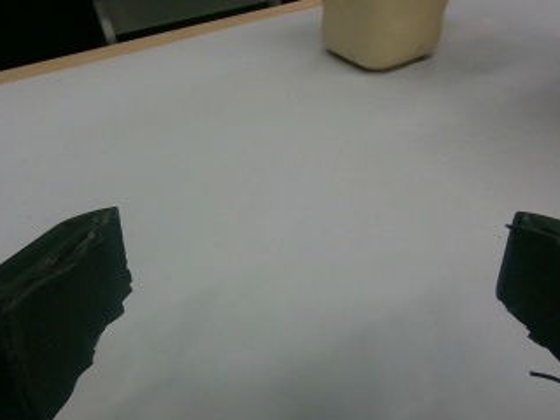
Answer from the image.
Prompt: For this photo, is the beige cup located at [382, 32] or point [300, 177] closer to the camera?
Response: Point [300, 177]

Prompt: Point [300, 177] to point [557, 81], how far?
Response: 22.7cm

Prompt: Of the two, point [489, 231] and point [557, 81], which one is farther back?
Response: Point [557, 81]

Prompt: Can you measure the beige cup located at [382, 32] to point [102, 158]?
Response: 22.2cm

Prompt: For this photo, is point [34, 114] or point [102, 158] closer to the camera?
Response: Point [102, 158]

Prompt: Checking: how far is point [230, 21] from my camera right now?
Response: 45.9cm

Prompt: Estimate the camera's range to point [62, 98].
Response: 31.0cm

Prompt: What's the length of the vector from point [230, 21] to point [62, 98]?
Response: 23.5cm

